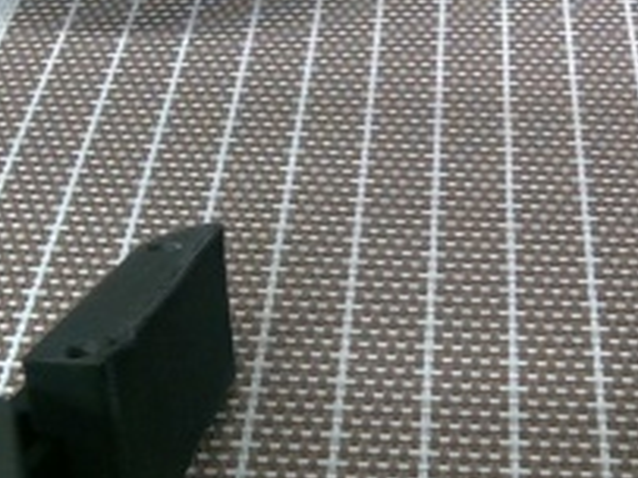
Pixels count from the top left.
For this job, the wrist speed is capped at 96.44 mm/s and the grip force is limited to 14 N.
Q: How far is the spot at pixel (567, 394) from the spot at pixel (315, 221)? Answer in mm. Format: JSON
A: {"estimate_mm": 49}
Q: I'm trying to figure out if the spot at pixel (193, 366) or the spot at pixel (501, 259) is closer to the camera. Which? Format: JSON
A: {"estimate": "spot at pixel (193, 366)"}
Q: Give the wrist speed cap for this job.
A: The wrist speed is capped at 96.44 mm/s.
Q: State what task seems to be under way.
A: No particular task is clear, as no object is visibly being grasped or moved.
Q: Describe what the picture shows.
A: A black, block-like part, probably a gripper finger, juts in from the lower left over a brown and white woven surface with pale stripes.
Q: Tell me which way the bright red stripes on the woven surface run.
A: The stripes are pale white rather than red, and they run roughly from the top to the bottom of the view.
